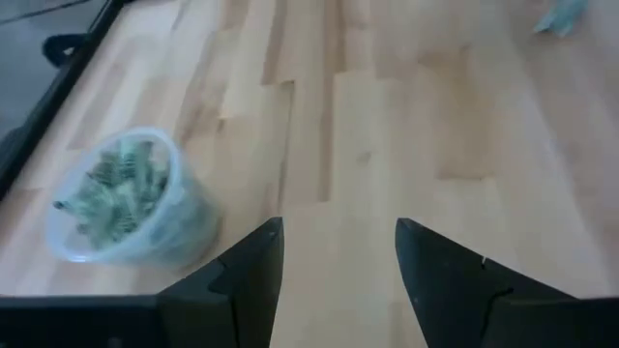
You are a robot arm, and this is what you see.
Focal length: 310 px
Is the spot at column 342, row 221 nearer the camera than the loose packet at column 560, row 17, or is it the reverse?
Answer: The spot at column 342, row 221.
please estimate depth for the spot at column 270, row 117
Roughly is fine.
Answer: 333 millimetres.
Would you say the spot at column 62, row 142 lies more than 700 millimetres from where the camera is?
Answer: No.
